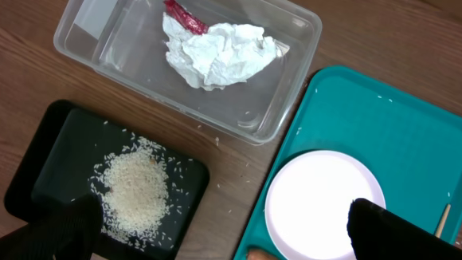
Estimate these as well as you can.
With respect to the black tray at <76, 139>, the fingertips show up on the right side of the frame.
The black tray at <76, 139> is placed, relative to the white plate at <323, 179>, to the left in this shot.
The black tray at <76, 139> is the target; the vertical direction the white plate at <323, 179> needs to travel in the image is up.
